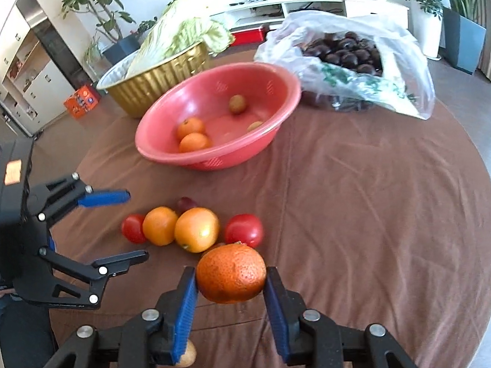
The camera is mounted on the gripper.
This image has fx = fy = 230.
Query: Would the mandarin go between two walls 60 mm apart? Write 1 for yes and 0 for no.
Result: 1
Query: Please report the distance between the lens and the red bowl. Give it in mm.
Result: The camera sees the red bowl at a depth of 250 mm.
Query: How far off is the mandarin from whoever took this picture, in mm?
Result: The distance from the camera to the mandarin is 106 mm.
